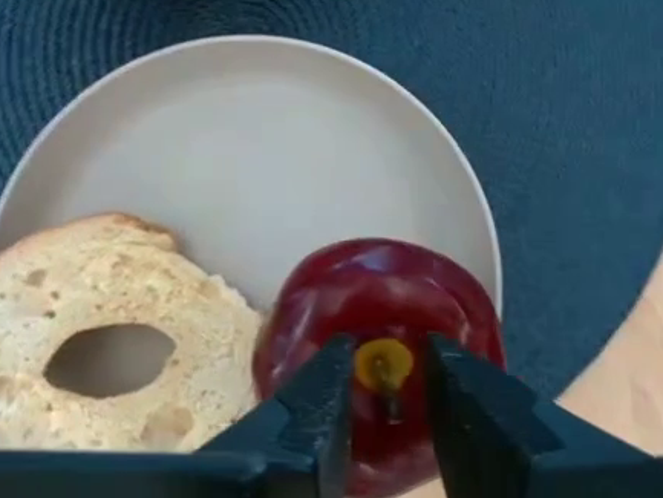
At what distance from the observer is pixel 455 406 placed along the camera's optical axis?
8.0cm

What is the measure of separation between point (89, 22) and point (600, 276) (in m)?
0.236

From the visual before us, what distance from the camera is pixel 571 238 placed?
19.8cm

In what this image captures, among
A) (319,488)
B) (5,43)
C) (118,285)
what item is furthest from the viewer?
(5,43)

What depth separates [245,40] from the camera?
19.5cm

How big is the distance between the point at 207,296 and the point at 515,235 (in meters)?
0.122

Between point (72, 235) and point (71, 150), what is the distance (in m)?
0.039

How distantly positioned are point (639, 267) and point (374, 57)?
138 mm

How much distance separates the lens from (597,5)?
21.2cm

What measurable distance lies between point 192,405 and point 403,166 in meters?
0.118

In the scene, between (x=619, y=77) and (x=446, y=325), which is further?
(x=619, y=77)

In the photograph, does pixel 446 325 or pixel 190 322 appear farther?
pixel 190 322

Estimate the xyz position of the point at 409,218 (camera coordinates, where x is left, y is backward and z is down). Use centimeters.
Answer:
(-3.1, -19.6, -1.2)

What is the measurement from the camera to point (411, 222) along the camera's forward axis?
0.196m

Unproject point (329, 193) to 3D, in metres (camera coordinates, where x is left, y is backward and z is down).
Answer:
(0.001, -0.200, -0.022)

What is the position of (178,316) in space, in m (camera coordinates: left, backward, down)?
(0.054, -0.175, 0.024)

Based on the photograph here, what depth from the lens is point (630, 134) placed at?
20.4cm

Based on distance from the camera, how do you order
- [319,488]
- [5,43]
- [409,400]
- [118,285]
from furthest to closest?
1. [5,43]
2. [118,285]
3. [409,400]
4. [319,488]

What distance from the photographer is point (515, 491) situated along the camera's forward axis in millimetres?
60

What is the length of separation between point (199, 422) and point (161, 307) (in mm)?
42

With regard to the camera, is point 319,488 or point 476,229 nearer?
point 319,488

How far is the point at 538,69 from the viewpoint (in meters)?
0.207

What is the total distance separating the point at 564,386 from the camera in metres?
0.190
